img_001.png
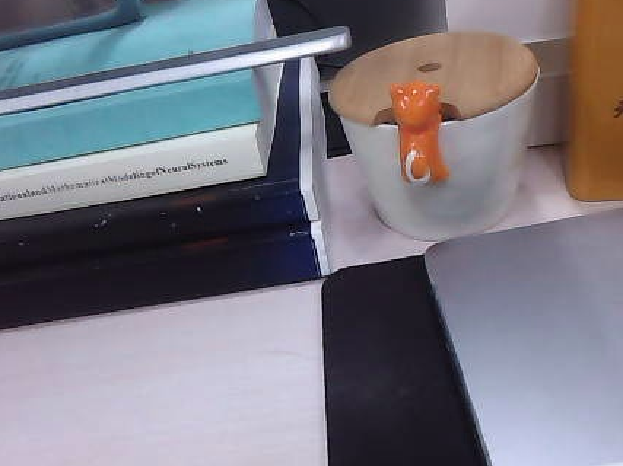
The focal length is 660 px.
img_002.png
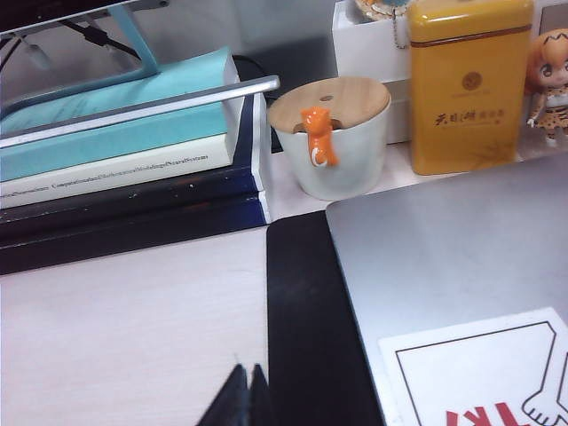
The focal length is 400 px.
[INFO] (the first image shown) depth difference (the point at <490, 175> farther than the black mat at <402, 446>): 84 millimetres
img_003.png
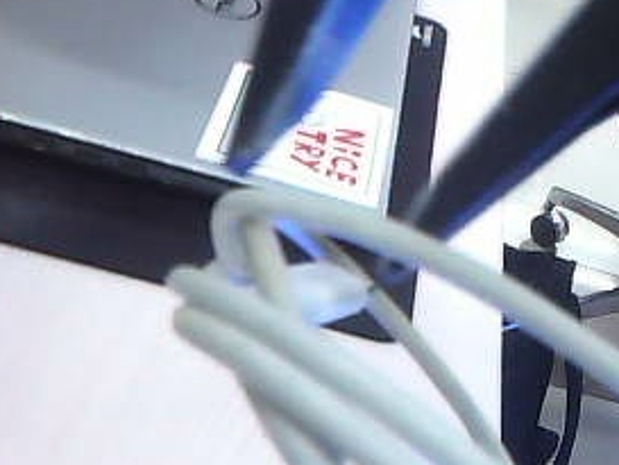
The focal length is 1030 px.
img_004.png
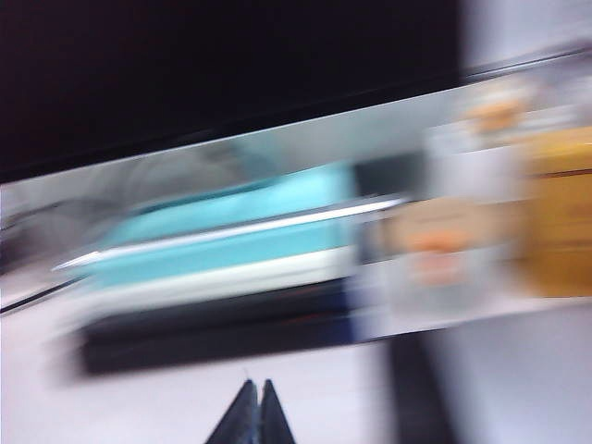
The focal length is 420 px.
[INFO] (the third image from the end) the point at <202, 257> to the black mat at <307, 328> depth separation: 83 millimetres
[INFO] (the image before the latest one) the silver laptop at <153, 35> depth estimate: 575 millimetres
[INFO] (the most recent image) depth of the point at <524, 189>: 393 millimetres
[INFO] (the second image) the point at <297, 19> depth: 523 millimetres
